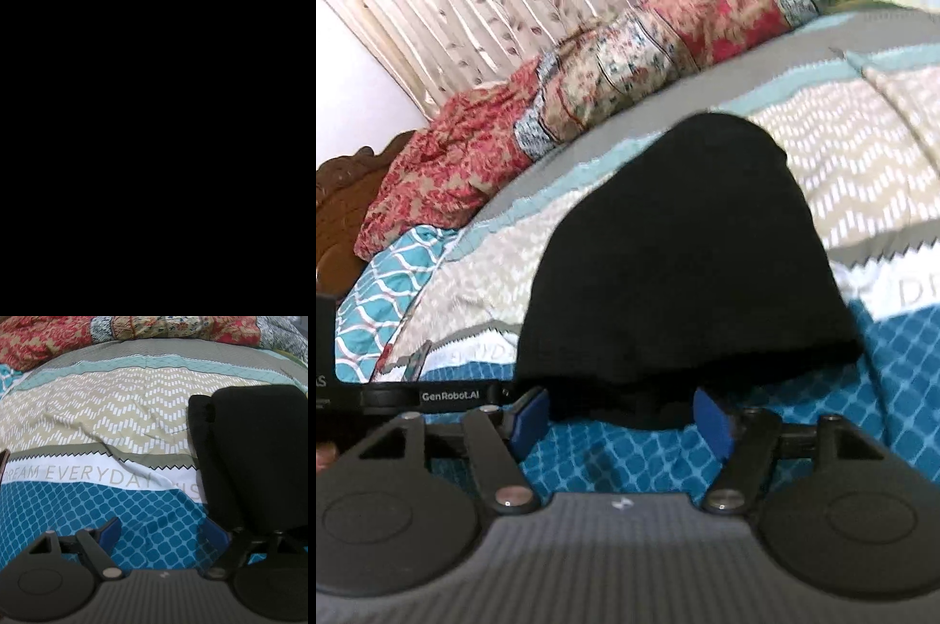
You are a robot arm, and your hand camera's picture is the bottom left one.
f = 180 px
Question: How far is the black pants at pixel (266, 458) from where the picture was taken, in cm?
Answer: 13.5 centimetres

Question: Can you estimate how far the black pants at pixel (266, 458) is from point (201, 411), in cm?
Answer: 11.6 centimetres

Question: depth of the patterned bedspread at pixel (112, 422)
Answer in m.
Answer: 0.239 metres

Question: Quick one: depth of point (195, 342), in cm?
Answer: 48.9 centimetres

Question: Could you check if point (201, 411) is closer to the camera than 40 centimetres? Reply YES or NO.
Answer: YES

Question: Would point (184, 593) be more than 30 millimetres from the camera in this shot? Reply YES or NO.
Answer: YES

